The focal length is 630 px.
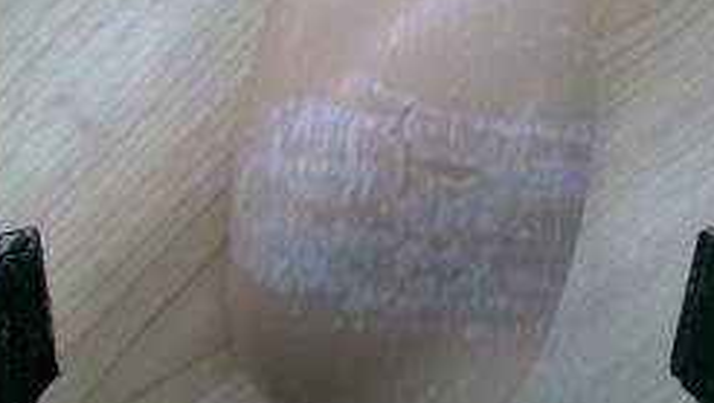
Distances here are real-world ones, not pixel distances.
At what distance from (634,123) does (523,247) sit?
0.130 feet

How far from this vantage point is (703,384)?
0.291ft

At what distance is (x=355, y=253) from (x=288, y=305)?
0.014 metres

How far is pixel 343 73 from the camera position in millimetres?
90

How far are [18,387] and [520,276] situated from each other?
7.4 cm

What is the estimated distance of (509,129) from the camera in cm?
9.3

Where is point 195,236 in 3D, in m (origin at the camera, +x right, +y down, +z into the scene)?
(-0.032, 0.007, 0.120)

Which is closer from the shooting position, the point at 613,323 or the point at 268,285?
the point at 268,285

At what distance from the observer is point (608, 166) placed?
0.122 meters

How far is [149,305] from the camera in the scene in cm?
12.2

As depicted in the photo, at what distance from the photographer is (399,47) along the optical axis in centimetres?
9.0

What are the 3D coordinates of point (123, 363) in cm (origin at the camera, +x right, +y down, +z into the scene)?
(-4.8, 3.3, 12.4)

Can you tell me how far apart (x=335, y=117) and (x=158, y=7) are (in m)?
0.046

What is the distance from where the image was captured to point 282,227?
0.310 feet

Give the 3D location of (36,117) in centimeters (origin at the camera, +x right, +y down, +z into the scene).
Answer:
(-6.1, -1.6, 11.5)

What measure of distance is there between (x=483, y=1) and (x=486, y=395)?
0.206 ft

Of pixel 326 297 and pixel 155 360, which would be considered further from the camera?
pixel 155 360

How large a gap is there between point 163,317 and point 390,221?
5.6cm

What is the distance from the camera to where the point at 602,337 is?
12.8 cm

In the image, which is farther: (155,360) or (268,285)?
(155,360)

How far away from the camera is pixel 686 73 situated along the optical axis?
0.394ft
